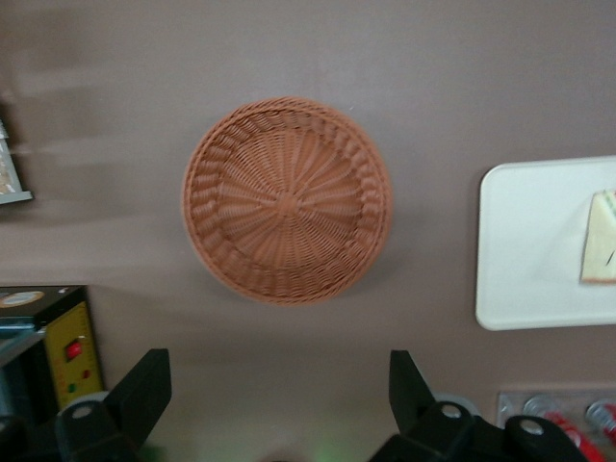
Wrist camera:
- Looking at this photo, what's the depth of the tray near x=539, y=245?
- 0.572m
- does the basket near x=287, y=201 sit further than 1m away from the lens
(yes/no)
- no
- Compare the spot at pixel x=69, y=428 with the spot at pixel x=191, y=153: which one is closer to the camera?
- the spot at pixel x=69, y=428
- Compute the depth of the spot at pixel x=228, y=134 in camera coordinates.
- 0.513m
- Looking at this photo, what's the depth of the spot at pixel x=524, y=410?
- 0.640m
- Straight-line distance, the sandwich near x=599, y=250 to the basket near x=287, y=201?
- 0.485m
